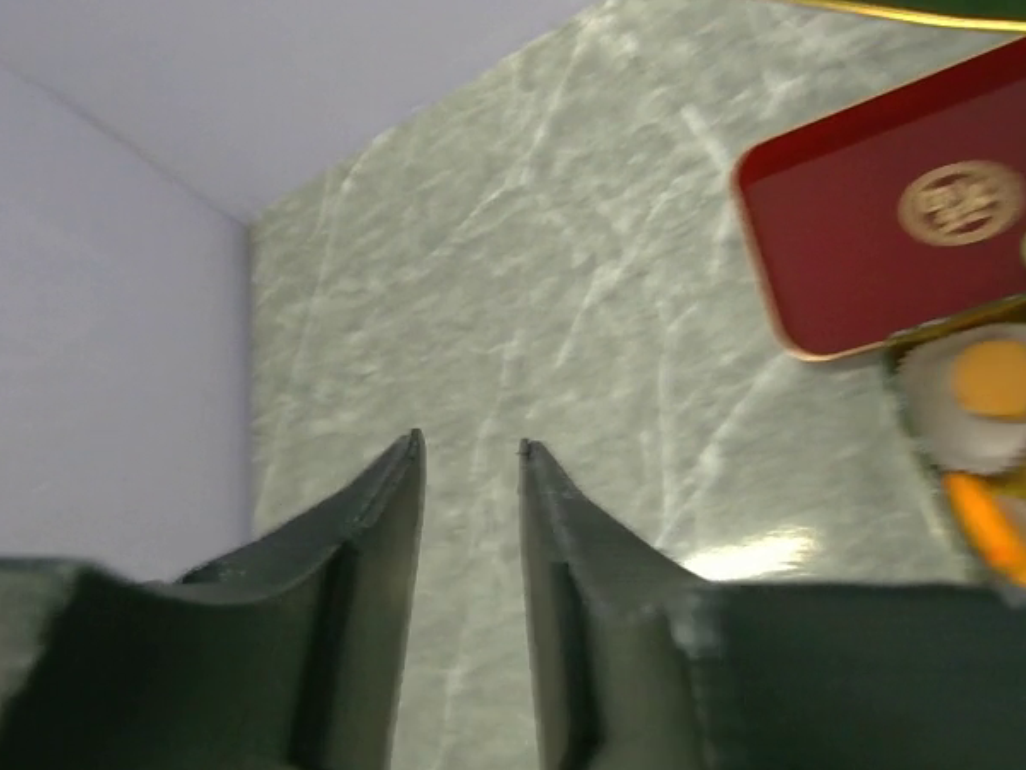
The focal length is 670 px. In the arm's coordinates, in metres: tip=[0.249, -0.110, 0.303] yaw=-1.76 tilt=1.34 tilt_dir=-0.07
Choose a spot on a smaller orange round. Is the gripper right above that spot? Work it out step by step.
Smaller orange round: pixel (999, 373)
Going straight down, the gripper lands at: (712, 593)
Offset right in the image: about 0.161 m
Offset up in the image: about 0.097 m
Image right, in the arm's axes = (cos(yaw), sin(yaw)) = (cos(-1.76), sin(-1.76)) = (-0.188, -0.982)
Image up, in the arm's axes = (-sin(yaw), cos(yaw)) = (0.982, -0.188)
Move = offset right * image right + offset up * image up = 0.161 * (-0.188, -0.982) + 0.097 * (0.982, -0.188) = (0.065, -0.176) m
Target = tip + move = (0.249, -0.110) + (0.065, -0.176) = (0.314, -0.286) m
Distance to move = sqrt(0.065^2 + (-0.176)^2) = 0.188 m
Lined up (within 0.02 m)? 0.188 >= 0.02, so no
